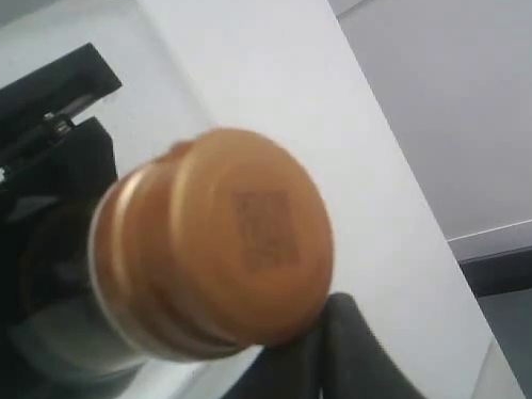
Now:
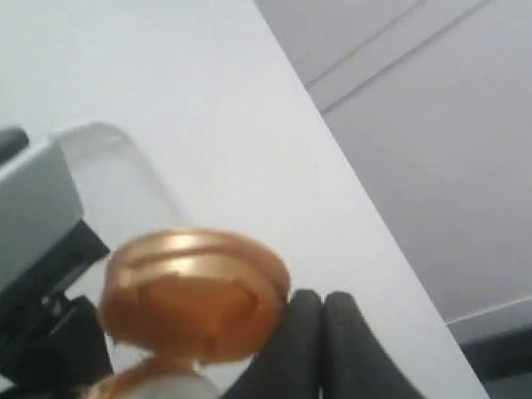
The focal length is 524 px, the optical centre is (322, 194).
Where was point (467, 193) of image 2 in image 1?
[472, 120]
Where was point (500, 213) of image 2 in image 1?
[504, 143]
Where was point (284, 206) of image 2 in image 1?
[295, 103]
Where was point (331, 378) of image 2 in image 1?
on the gripper
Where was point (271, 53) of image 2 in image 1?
out of view
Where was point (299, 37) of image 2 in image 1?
out of view
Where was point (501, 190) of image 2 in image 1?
[508, 118]
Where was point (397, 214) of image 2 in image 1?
[398, 140]
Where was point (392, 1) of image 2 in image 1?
out of view
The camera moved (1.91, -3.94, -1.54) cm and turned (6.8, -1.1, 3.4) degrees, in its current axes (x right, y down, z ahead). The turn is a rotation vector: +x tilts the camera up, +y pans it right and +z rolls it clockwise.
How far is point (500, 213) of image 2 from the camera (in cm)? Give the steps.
Same point in image 1: (504, 143)
Lens distortion: small
Without the rotation = (504, 143) rotated by (-6.8, 1.1, -3.4) degrees = (513, 194)
Parallax in y = 194 - 213 = -19 px
Pixels from centre = 194 - 194 = 0 px
Depth = (focal length · move down - pixels from centre · move ahead) / parallax = (524 · (-3.94) - 0 · (-1.54)) / (-19) = (-2064.56 - 0) / (-19) = -2064.56 / (-19) = 108.7 cm
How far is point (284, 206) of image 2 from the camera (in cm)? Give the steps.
Same point in image 1: (295, 103)
Lens distortion: small
Without the rotation = (295, 103) rotated by (-6.8, 1.1, -3.4) degrees = (302, 168)
Parallax in y = 168 - 206 = -38 px
Pixels from centre = 168 - 194 = -26 px
Depth = (focal length · move down - pixels from centre · move ahead) / parallax = (524 · (-3.94) - (-26) · (-1.54)) / (-38) = (-2064.56 - 40.04) / (-38) = -2104.6 / (-38) = 55.4 cm
